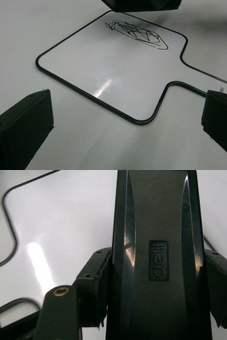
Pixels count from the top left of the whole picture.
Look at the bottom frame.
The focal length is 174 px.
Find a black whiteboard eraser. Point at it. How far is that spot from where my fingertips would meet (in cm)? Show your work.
Where the fingertips would meet: pixel (150, 257), depth ≈ 11.2 cm
Black whiteboard eraser: pixel (156, 250), depth ≈ 7.8 cm
Ahead = object depth - fingertip depth = 7.8 - 11.2 = -3.4 cm
Right of the fingertips ≈ 0.0 cm
Down from the fingertips ≈ -0.5 cm
Total distance = √(ahead² + right² + down²) = √((-3.4)² + 0.0² + (-0.5)²) = 3.4 cm
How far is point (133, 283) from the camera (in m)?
0.07
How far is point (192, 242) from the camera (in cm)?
8.0
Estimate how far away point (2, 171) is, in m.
0.21
